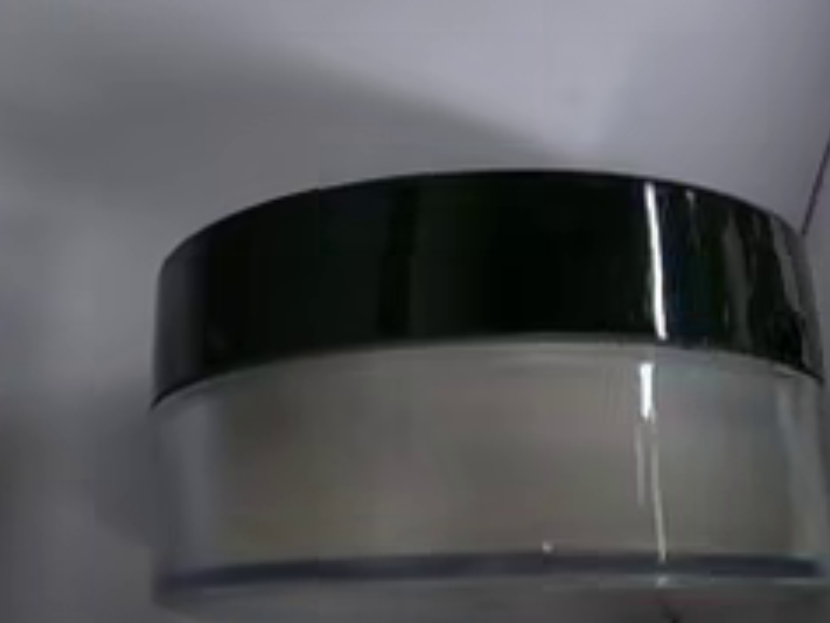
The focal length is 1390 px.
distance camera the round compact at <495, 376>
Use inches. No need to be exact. 4 inches.
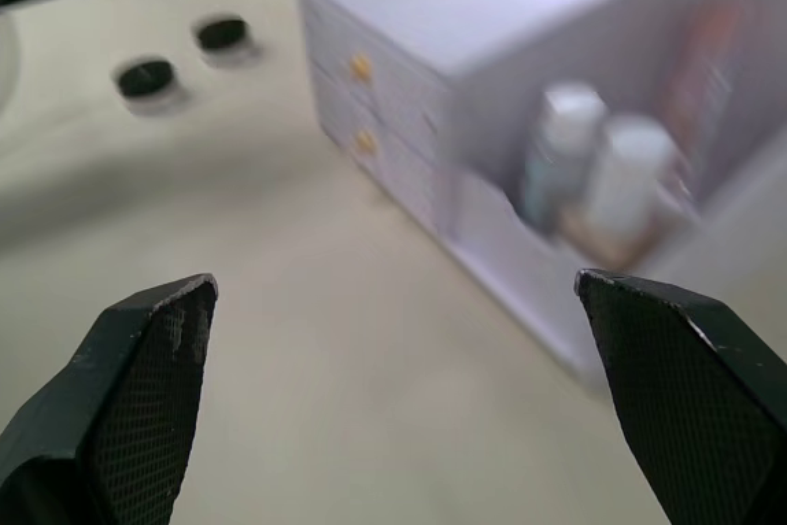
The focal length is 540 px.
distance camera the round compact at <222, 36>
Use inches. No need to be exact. 21 inches.
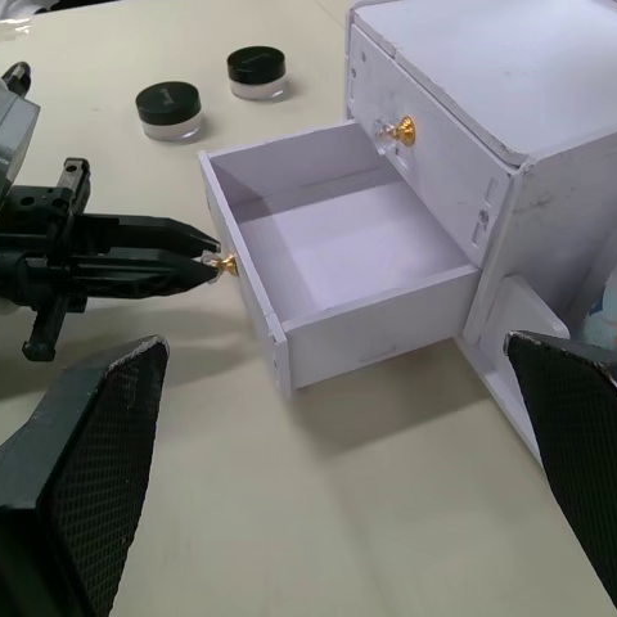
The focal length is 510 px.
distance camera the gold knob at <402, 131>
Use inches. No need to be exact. 10 inches.
